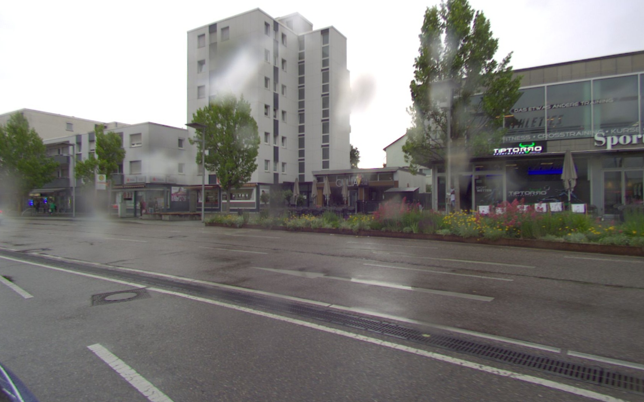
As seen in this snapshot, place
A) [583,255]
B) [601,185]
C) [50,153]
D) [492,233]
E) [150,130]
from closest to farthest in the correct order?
[583,255], [492,233], [601,185], [150,130], [50,153]

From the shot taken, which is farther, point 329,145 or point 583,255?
point 329,145

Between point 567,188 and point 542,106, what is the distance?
554 cm

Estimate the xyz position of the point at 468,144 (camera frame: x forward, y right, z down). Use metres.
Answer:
(21.39, 8.13, -3.08)

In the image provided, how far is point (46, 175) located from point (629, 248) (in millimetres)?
51122

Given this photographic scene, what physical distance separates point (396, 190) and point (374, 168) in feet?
8.98

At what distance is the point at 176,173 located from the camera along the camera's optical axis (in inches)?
1614

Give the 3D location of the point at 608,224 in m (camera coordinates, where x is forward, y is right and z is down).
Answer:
(10.40, 7.67, 0.60)

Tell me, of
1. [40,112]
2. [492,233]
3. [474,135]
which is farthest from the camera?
[40,112]

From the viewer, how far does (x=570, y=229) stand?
1041 centimetres

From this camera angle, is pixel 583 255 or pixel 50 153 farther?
pixel 50 153

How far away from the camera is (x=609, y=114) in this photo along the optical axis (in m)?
18.8

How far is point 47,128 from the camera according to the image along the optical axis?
186 ft

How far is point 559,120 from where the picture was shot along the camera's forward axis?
782 inches

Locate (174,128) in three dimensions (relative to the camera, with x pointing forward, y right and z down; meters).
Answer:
(40.80, -16.02, -7.60)

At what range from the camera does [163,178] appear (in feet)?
129

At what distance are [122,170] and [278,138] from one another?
16736 millimetres

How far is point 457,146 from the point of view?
18.9 meters

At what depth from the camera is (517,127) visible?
67.9ft

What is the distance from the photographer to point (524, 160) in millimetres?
21389

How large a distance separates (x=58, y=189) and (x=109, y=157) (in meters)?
18.2

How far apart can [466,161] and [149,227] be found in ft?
60.7

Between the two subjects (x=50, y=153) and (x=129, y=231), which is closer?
(x=129, y=231)
